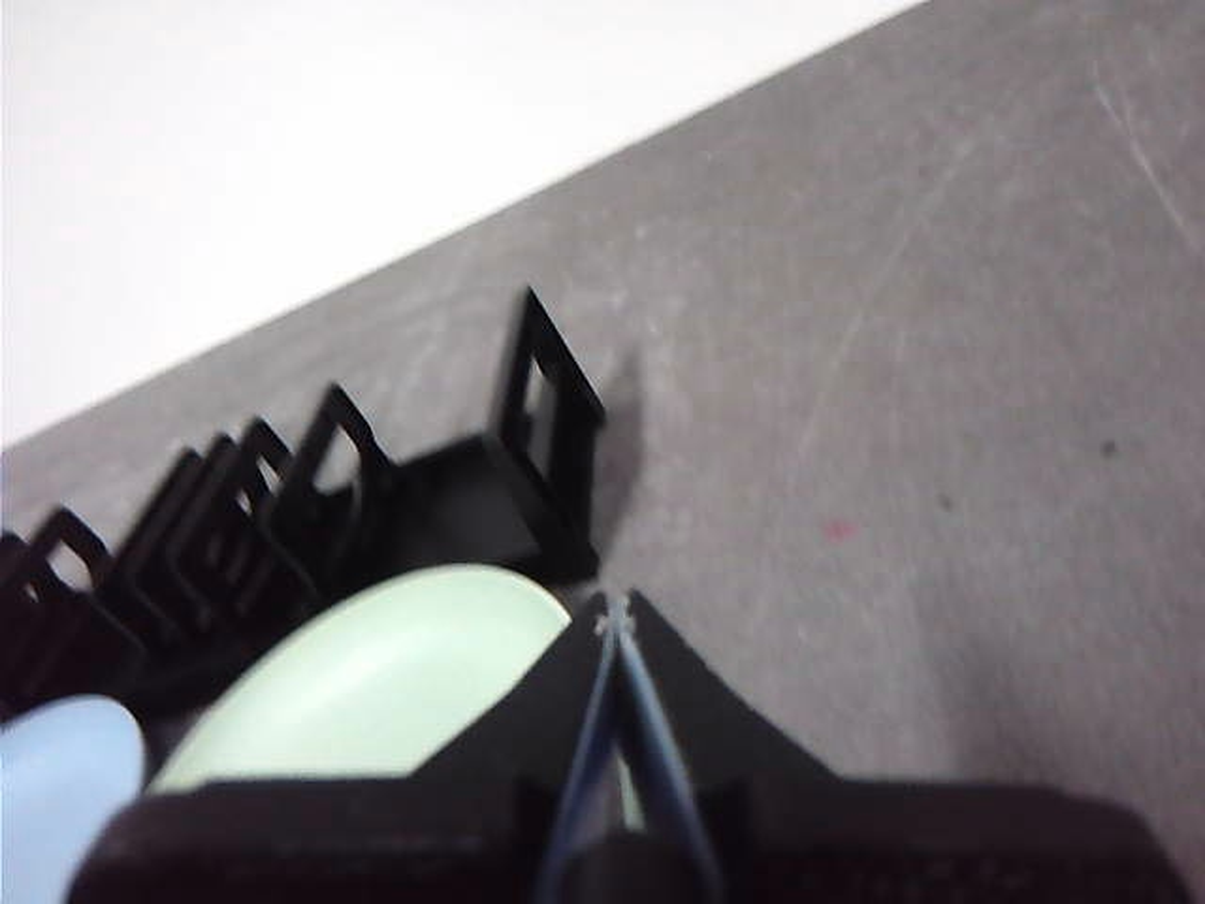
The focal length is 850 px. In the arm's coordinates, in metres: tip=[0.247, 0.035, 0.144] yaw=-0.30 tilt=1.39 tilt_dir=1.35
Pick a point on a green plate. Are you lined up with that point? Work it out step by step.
Green plate: pixel (379, 684)
Going straight down, the gripper lands: below the image
Offset right in the image ~ -0.148 m
Offset up in the image ~ 0.131 m
Image right, in the arm's axes = (cos(yaw), sin(yaw)) = (cos(-0.30), sin(-0.30)) = (0.955, -0.296)
Image up, in the arm's axes = (-sin(yaw), cos(yaw)) = (0.296, 0.955)
Move = offset right * image right + offset up * image up = -0.148 * (0.955, -0.296) + 0.131 * (0.296, 0.955) = (-0.103, 0.169) m
New position = tip + move = (0.247, 0.035) + (-0.103, 0.169) = (0.144, 0.204) m
Distance to move = sqrt((-0.103)**2 + 0.169**2) = 0.198 m
Lined up (within 0.02 m)? 0.198 >= 0.02, so no
